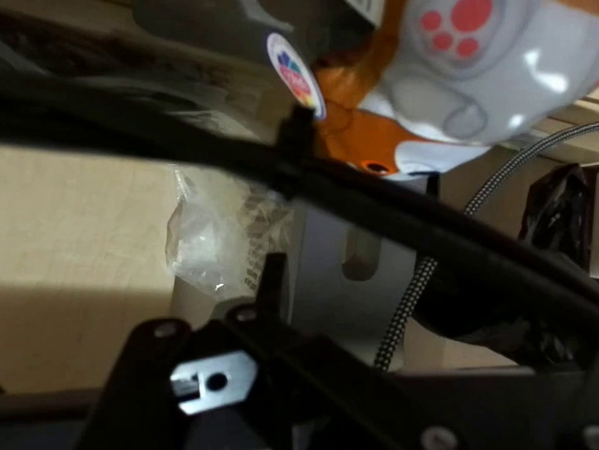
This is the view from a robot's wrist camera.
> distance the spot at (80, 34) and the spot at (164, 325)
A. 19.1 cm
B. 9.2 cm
A. 19.1 cm
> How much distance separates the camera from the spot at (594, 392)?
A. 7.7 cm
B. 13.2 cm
A. 7.7 cm
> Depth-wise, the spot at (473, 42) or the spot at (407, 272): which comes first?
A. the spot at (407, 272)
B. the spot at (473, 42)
B. the spot at (473, 42)
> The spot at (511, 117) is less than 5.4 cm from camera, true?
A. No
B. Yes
A. No
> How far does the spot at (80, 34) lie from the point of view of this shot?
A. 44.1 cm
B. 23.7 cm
B. 23.7 cm
